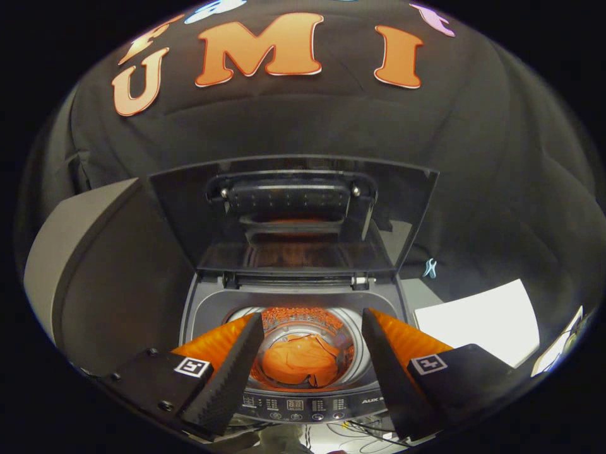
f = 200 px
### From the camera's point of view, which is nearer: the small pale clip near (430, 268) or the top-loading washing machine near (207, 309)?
The top-loading washing machine.

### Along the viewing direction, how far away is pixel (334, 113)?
519 mm.

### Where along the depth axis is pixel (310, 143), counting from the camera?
585 mm.

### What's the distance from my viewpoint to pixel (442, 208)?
765 mm.

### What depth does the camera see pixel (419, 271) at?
1055 mm.

